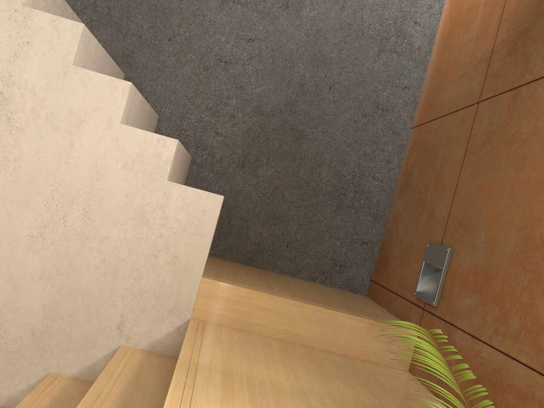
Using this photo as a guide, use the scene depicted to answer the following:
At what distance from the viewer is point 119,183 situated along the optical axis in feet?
6.51

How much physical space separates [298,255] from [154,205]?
113 centimetres

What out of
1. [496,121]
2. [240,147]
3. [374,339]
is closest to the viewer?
[496,121]

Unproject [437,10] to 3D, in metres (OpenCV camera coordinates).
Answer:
(1.03, -1.21, 2.94)

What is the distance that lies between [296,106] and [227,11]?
0.70 meters

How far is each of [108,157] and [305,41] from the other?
1484mm

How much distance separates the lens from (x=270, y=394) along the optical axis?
1.40 meters

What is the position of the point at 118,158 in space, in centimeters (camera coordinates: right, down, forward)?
(-65, -19, 198)

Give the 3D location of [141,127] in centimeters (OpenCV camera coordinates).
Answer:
(-67, -39, 241)

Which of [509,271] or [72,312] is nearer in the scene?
[509,271]

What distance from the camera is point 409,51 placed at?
293cm

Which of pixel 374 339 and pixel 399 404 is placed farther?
pixel 374 339

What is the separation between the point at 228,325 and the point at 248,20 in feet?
5.93

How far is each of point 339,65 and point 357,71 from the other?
0.12 meters

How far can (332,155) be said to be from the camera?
288cm

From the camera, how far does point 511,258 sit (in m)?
1.60

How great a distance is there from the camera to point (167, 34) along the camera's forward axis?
2.78 metres

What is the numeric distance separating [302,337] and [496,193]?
994 millimetres

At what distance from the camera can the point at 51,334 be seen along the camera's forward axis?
1.96 metres

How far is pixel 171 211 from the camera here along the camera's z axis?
2.01 meters

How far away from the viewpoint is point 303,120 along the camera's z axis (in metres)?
2.87

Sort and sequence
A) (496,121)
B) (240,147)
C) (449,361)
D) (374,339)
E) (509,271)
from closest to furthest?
(509,271)
(449,361)
(496,121)
(374,339)
(240,147)

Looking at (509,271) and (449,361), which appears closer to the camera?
(509,271)
